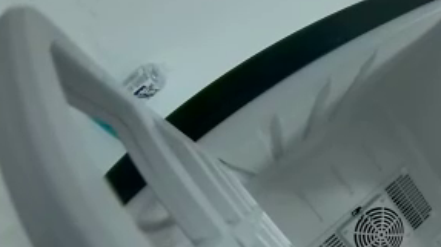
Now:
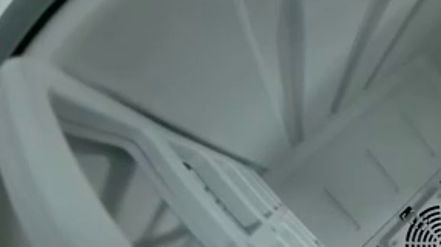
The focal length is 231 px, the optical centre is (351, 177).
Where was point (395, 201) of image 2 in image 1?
[349, 202]
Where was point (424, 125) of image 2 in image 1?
[375, 147]
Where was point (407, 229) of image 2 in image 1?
[356, 222]
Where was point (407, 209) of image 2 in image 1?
[358, 208]
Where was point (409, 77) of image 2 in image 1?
[366, 111]
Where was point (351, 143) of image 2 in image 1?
[318, 158]
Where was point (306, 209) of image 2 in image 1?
[283, 204]
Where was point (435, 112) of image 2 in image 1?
[384, 138]
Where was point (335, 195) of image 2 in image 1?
[305, 195]
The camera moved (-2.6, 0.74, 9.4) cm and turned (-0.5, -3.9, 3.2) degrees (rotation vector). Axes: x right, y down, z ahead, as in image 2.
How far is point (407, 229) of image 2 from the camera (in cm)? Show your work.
Same point in image 1: (356, 222)
Lens distortion: small
Corrected for the turn = (356, 222) rotated by (0.5, 3.9, -3.2) degrees = (374, 219)
Parallax in x = 374 − 407 = -33 px
Pixels from centre = 374 − 351 = 23 px
Depth = (focal length × move right − pixels from centre × move ahead) ÷ parallax = (231 × (-2.6) − 23 × 9.4) ÷ (-33) = (-600.6 − 216.2) ÷ (-33) = -816.8 ÷ (-33) = 24.8 cm
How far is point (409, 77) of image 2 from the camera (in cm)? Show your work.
Same point in image 1: (366, 111)
Lens distortion: too large to triangulate
Estimated depth ≈ 24.5 cm
